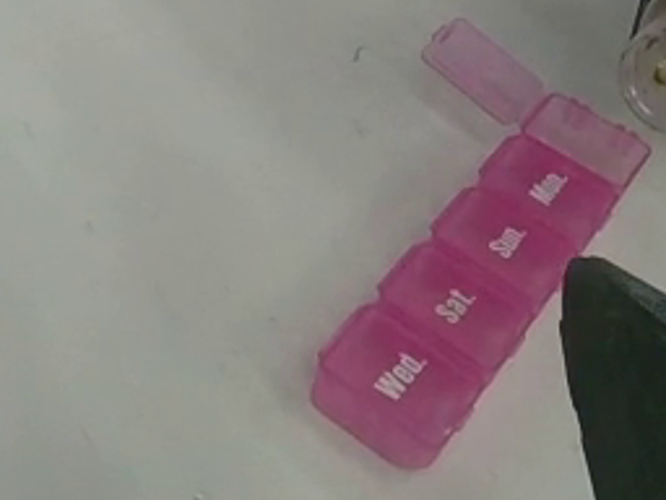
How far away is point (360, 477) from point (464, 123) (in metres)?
0.139

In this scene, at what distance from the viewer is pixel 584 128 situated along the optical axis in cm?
33.5

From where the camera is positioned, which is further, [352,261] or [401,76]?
[401,76]

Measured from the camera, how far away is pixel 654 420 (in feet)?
0.382

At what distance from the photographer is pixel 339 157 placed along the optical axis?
0.338 metres

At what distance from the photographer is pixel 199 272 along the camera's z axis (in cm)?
30.1

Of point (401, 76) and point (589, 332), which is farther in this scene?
point (401, 76)

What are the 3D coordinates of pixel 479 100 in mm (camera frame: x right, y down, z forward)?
(48, -49, 331)

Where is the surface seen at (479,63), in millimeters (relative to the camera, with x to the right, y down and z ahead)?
(49, -62, 337)

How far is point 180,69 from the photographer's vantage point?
0.349 m

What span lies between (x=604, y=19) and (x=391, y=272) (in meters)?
0.179

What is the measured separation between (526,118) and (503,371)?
8.6 centimetres

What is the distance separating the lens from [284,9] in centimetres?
37.7

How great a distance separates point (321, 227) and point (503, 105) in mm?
73

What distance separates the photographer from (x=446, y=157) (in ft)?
1.135

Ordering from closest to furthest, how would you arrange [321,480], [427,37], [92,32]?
[321,480]
[92,32]
[427,37]

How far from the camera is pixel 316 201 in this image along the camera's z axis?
1.065 ft

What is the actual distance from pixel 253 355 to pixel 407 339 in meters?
0.045

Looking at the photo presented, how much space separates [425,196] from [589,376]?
0.197m

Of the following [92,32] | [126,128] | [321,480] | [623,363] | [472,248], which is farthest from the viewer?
[92,32]

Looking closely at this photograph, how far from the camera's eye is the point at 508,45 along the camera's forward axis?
1.265ft

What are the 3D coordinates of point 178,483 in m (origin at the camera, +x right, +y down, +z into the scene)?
(-0.040, 0.059, 0.263)

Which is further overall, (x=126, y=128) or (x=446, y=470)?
(x=126, y=128)
